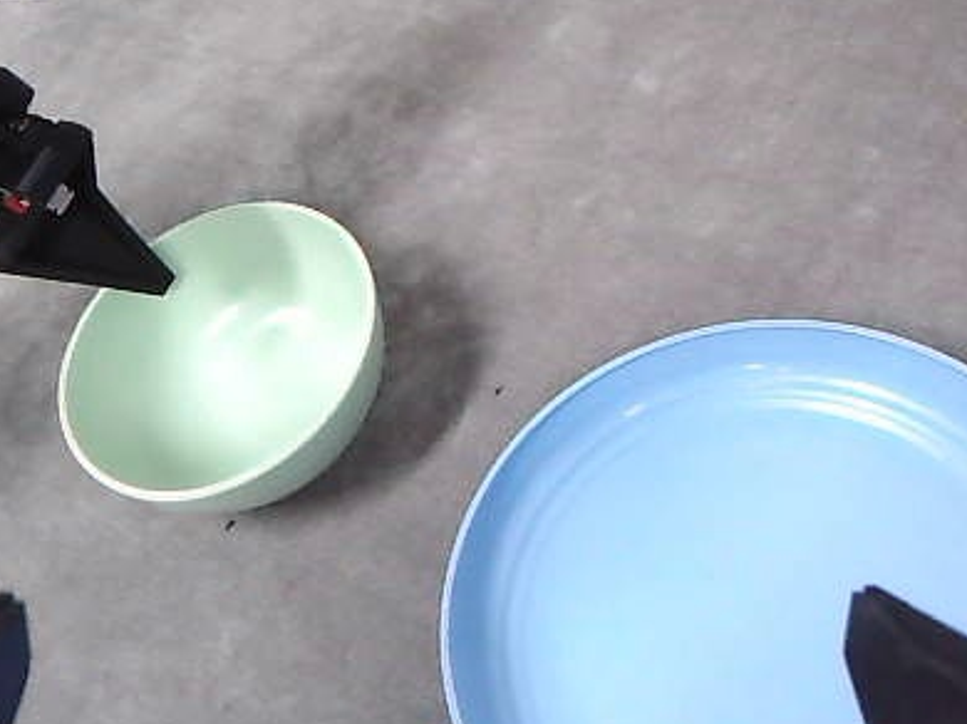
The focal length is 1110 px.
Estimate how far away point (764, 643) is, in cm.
34.8
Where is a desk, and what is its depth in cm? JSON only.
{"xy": [690, 43], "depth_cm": 51.5}
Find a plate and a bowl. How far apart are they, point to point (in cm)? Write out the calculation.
Plate: pixel (789, 635), depth ≈ 34.7 cm
Bowl: pixel (224, 360), depth ≈ 49.1 cm
Gap in the image plane ≈ 22.0 cm
Depth gap = 49.1 − 34.7 = 14.4 cm
Straight-line distance = √(gap in the image plane² + depth gap²) = √(22.0² + 14.4²) = 26.3 cm
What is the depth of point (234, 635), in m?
0.424
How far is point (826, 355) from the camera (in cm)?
37.8
